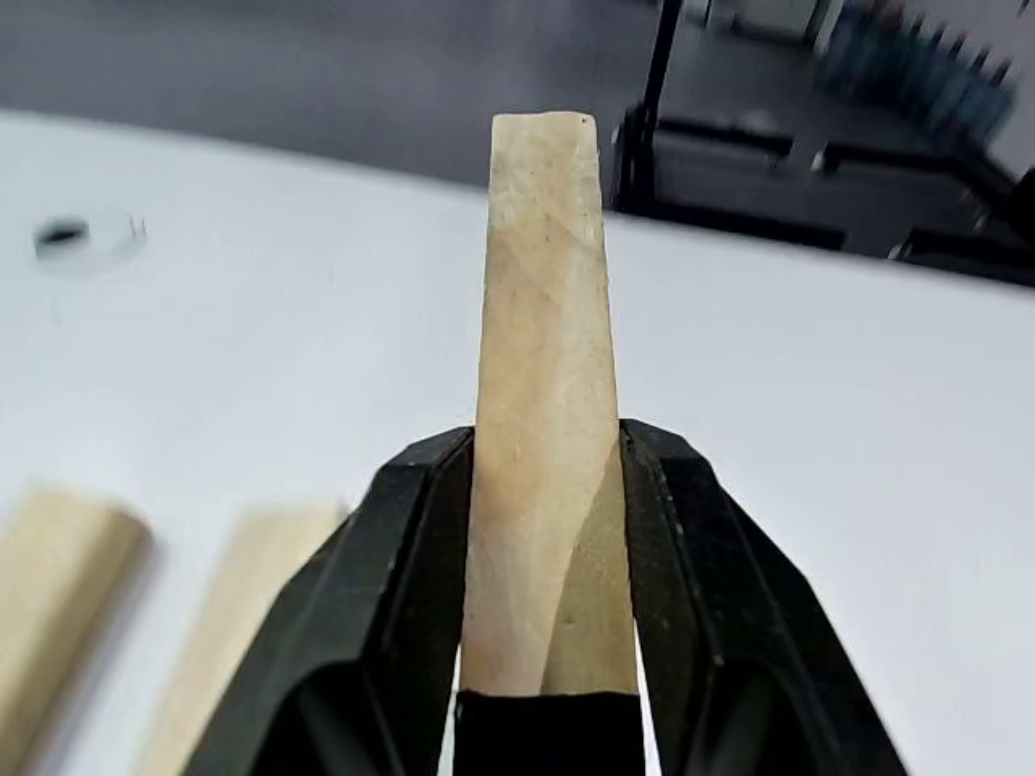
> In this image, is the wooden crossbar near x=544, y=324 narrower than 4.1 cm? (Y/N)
Y
